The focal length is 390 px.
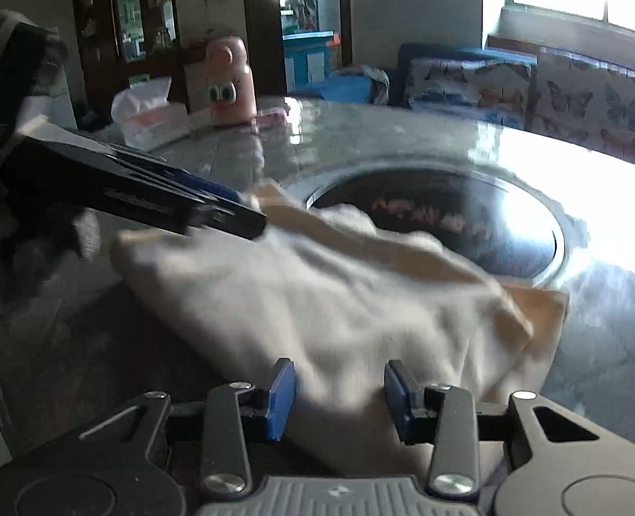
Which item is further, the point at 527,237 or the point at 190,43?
the point at 190,43

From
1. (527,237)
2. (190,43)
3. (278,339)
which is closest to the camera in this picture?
(278,339)

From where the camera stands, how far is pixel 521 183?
1.258 feet

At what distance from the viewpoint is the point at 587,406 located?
6.27 inches

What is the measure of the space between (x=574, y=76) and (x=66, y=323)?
73.47 inches

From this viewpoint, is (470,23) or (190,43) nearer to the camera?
(470,23)

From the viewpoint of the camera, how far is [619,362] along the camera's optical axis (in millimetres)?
177

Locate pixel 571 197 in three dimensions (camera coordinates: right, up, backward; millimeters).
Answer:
(273, 68, -353)

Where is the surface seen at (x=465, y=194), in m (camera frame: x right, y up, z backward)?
(0.147, 0.065, -0.368)

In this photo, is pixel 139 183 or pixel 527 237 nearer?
pixel 139 183

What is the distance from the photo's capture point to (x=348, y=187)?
15.65 inches

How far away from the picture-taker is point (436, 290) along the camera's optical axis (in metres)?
0.22

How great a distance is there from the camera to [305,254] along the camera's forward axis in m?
0.26

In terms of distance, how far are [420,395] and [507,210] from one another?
0.29 metres

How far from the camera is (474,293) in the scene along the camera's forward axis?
0.673 ft

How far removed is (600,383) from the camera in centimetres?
16.9

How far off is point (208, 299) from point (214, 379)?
1.75 inches

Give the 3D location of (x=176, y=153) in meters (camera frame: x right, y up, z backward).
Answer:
(-0.210, 0.155, -0.540)

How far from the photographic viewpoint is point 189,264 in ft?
0.78

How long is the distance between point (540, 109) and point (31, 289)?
183.3 centimetres

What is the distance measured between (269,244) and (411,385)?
176 millimetres

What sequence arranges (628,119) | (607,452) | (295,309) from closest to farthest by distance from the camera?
(607,452) < (295,309) < (628,119)

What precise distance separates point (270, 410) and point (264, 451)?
8.4 centimetres
